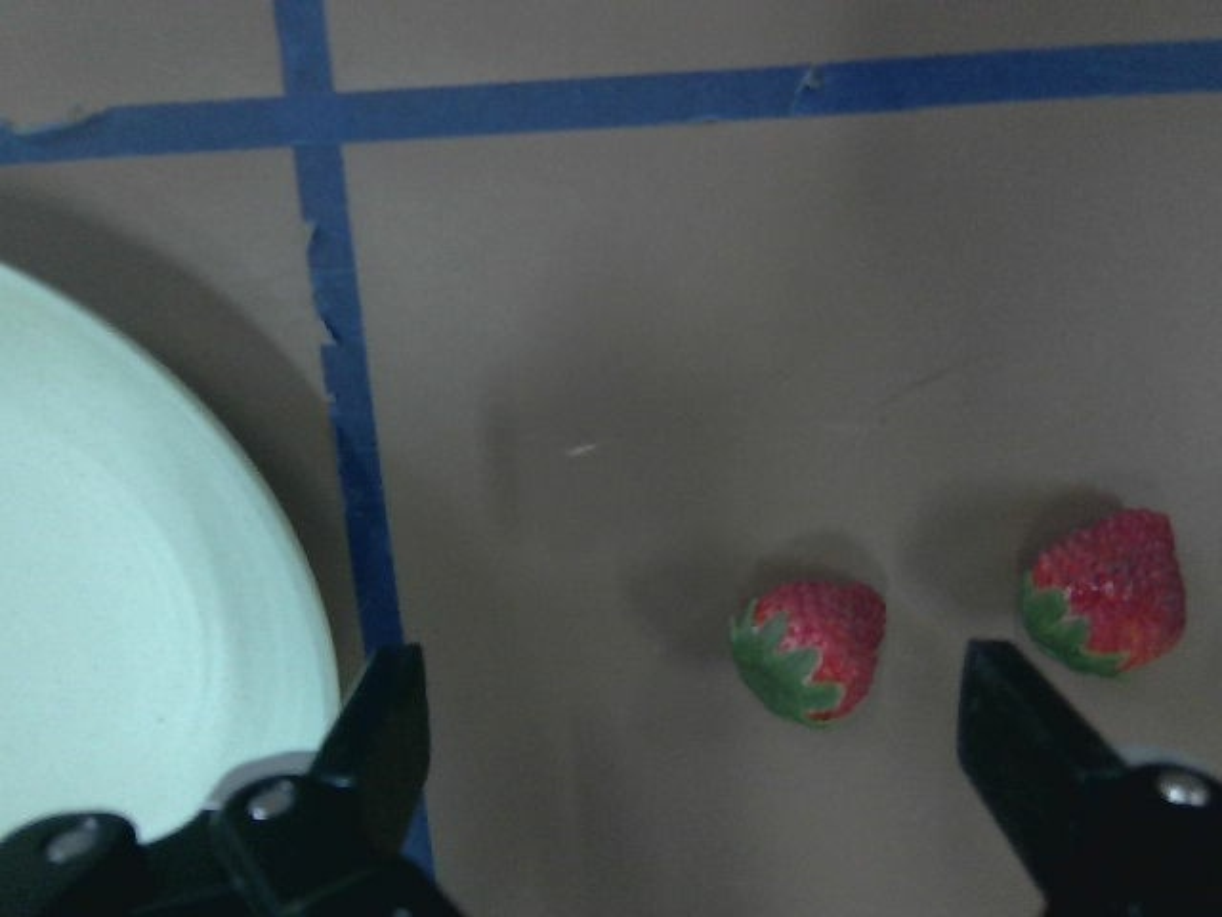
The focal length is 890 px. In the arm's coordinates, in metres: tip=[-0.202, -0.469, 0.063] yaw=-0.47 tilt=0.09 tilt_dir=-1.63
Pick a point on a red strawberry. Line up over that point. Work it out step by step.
Red strawberry: at (804, 640)
Where the gripper would land: (672, 556)
Gap right in the image ≈ 0.026 m
Gap up in the image ≈ -0.010 m
Image right, in the arm's axes = (cos(yaw), sin(yaw)) = (cos(-0.47), sin(-0.47)) = (0.892, -0.453)
Image up, in the arm's axes = (-sin(yaw), cos(yaw)) = (0.453, 0.892)
Move = gap right * image right + gap up * image up = 0.026 * (0.892, -0.453) + (-0.010) * (0.453, 0.892) = (0.019, -0.021) m
New position = tip + move = (-0.202, -0.469) + (0.019, -0.021) = (-0.183, -0.490) m
Distance to move = sqrt(0.019^2 + (-0.021)^2) = 0.028 m
Lined up before moving (within 0.02 m)? 0.028 >= 0.02, so no
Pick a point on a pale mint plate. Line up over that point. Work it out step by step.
Pale mint plate: at (167, 658)
Where the gripper would land: (672, 556)
Gap right in the image ≈ -0.117 m
Gap up in the image ≈ -0.019 m
Image right, in the arm's axes = (cos(yaw), sin(yaw)) = (cos(-0.47), sin(-0.47)) = (0.892, -0.453)
Image up, in the arm's axes = (-sin(yaw), cos(yaw)) = (0.453, 0.892)
Move = gap right * image right + gap up * image up = -0.117 * (0.892, -0.453) + (-0.019) * (0.453, 0.892) = (-0.113, 0.036) m
New position = tip + move = (-0.202, -0.469) + (-0.113, 0.036) = (-0.315, -0.433) m
Distance to move = sqrt((-0.113)^2 + 0.036^2) = 0.119 m
Lined up before moving (within 0.02 m)? 0.119 >= 0.02, so no
